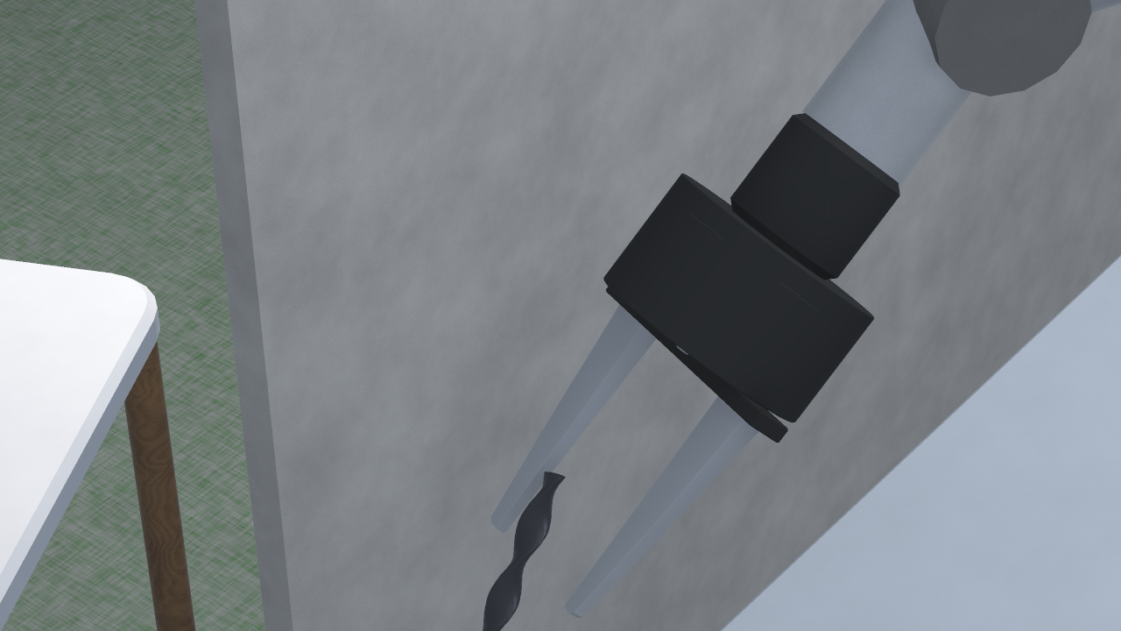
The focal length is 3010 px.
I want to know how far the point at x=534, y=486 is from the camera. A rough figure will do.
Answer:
3 feet
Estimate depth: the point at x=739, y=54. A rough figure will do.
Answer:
5 feet
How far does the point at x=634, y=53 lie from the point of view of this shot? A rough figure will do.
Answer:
5 feet
